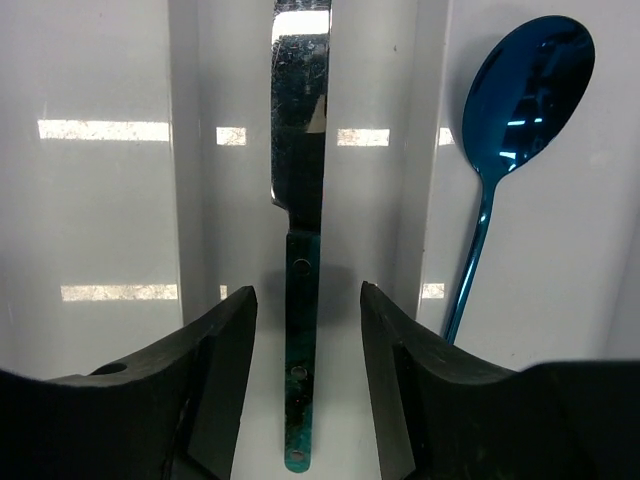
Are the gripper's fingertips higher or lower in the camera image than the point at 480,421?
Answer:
Higher
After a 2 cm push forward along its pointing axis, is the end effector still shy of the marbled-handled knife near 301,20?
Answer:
Yes
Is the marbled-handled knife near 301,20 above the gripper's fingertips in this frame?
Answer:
Yes
